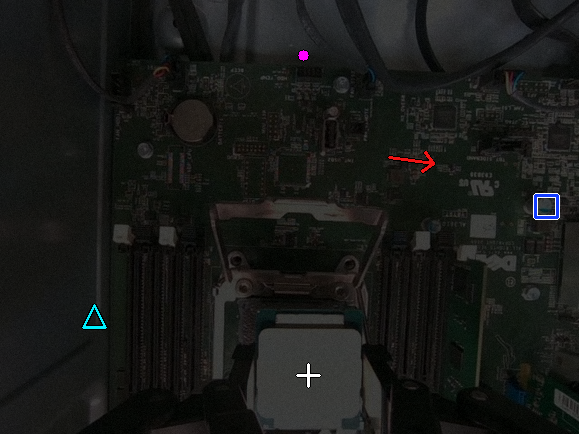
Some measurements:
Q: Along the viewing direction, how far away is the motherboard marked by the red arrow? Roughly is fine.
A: 0.18 meters
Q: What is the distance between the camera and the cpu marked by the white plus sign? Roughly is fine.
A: 0.14 meters
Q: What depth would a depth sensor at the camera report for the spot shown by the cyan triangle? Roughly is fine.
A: 0.17 meters
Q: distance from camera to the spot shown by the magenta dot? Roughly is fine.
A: 0.19 meters
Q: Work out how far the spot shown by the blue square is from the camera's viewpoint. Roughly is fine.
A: 0.17 meters
